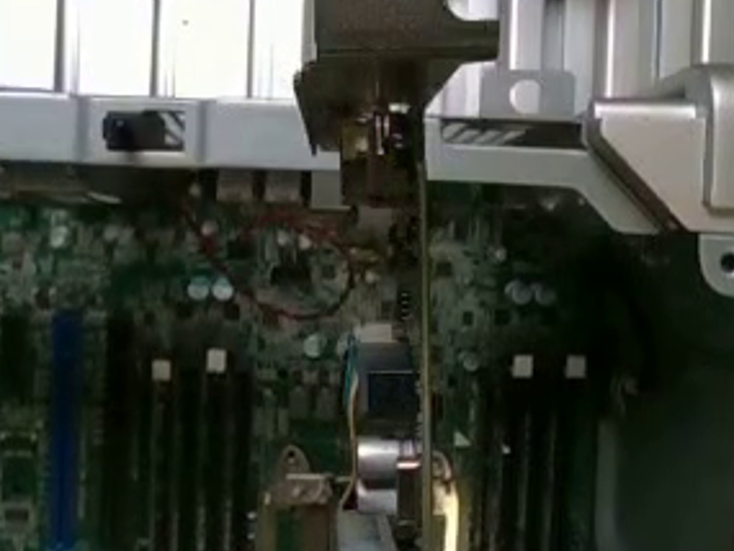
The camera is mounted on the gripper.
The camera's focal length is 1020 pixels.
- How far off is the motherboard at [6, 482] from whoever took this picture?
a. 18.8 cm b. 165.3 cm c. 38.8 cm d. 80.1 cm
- c
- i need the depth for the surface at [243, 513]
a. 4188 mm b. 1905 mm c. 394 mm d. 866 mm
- c
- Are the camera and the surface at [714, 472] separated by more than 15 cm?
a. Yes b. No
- a
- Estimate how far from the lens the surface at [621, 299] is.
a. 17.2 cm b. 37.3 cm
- b
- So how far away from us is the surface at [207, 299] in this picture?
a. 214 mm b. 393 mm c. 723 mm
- b
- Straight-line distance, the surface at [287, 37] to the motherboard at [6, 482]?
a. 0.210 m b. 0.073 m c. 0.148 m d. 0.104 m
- a
